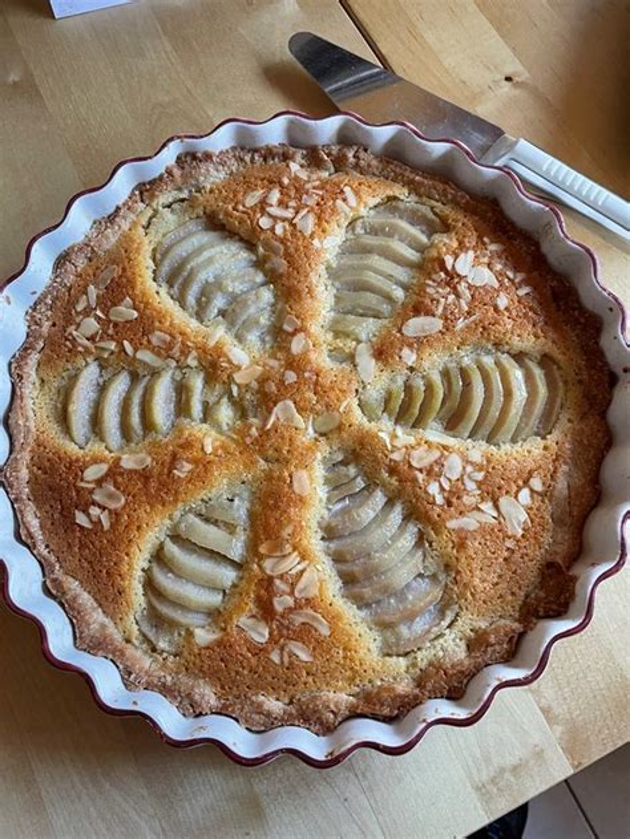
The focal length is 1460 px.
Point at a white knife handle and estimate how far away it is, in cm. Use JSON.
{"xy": [561, 183], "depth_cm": 74.9}
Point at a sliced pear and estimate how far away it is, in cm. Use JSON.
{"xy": [509, 400], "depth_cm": 67.3}
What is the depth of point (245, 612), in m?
0.65
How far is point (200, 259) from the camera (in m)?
0.69
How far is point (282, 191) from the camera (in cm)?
70.3
